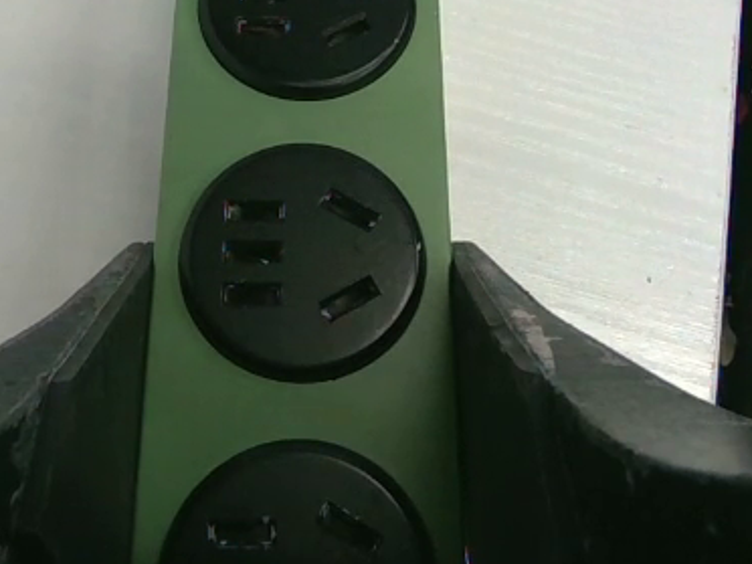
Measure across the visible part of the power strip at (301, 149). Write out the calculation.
Actual size ≈ 4.5 cm
Opposite edges: (164, 149), (443, 149)
Size in the image = 443 − 164 = 279 px
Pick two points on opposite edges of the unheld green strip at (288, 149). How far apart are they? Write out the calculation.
Actual size ≈ 4.5 cm
Opposite edges: (165, 150), (444, 148)
Size in the image = √((444 − 165)² + (150 − 148)²) = 279 px
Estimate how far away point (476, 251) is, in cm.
13.7
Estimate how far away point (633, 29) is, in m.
0.18
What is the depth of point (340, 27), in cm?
14.5
